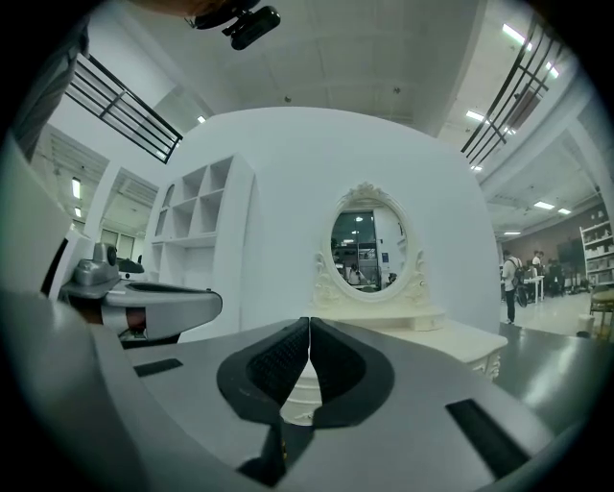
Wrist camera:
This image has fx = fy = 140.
the surface at x=363, y=117 depth estimate: 1064 mm
distance camera to the surface at x=209, y=180: 956 mm
farther object (the surface at x=184, y=201 | the surface at x=376, y=302): the surface at x=184, y=201
the surface at x=223, y=317 z distance from camera: 735 mm
